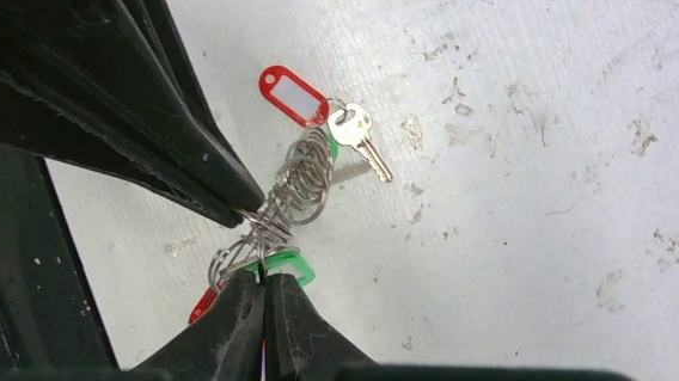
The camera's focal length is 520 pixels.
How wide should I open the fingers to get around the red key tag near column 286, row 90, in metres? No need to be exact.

0.02 m

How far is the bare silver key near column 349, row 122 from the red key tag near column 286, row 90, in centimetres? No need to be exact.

4 cm

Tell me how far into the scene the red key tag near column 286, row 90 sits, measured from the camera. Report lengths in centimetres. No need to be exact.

32 cm

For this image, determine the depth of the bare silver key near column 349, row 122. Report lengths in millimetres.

319 mm

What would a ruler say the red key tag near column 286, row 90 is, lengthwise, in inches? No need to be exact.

2 in

